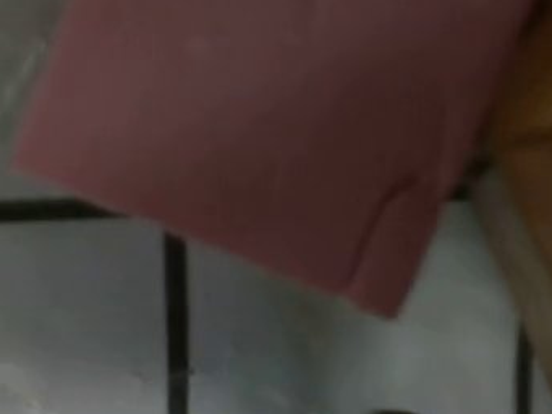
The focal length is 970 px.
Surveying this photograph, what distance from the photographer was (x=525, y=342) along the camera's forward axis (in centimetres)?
14.3

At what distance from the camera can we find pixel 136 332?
0.411 feet

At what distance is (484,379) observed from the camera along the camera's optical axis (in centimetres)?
14.2

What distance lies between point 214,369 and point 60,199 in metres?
0.030

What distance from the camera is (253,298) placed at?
12.9 cm

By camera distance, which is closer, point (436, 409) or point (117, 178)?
point (117, 178)

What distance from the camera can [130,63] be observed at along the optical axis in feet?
0.329

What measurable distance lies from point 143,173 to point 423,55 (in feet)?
0.103

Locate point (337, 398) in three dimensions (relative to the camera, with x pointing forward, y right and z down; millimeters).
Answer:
(135, 9, 27)

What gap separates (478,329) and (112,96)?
2.64 inches

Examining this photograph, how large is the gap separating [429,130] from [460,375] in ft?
0.169

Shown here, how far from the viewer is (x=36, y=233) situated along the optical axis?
4.71 inches

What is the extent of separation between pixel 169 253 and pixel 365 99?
37 mm

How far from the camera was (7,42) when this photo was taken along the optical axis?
0.380 feet

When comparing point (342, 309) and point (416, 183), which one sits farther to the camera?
point (342, 309)

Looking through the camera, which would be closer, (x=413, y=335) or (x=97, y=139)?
(x=97, y=139)

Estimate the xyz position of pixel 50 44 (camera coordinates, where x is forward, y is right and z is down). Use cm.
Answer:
(11.7, -2.7, -1.9)

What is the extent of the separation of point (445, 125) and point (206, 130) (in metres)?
0.025

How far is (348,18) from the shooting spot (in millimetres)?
99

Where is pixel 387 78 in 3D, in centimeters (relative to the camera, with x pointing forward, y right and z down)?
(10.1, 1.1, -1.3)

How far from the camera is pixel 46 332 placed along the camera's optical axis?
12.2 centimetres
